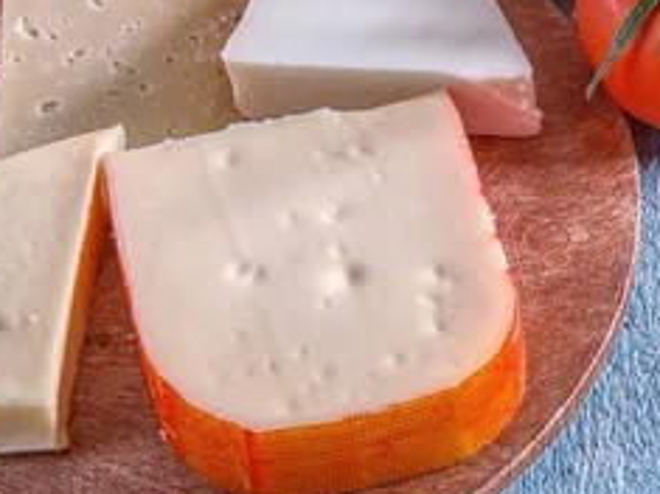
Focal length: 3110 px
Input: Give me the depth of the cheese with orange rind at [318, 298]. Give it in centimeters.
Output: 69.5
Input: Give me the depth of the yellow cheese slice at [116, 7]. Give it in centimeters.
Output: 79.2
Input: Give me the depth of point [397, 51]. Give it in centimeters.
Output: 76.0
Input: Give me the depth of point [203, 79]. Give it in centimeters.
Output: 78.0
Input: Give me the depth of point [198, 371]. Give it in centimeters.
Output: 68.2
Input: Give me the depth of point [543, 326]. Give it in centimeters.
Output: 72.6
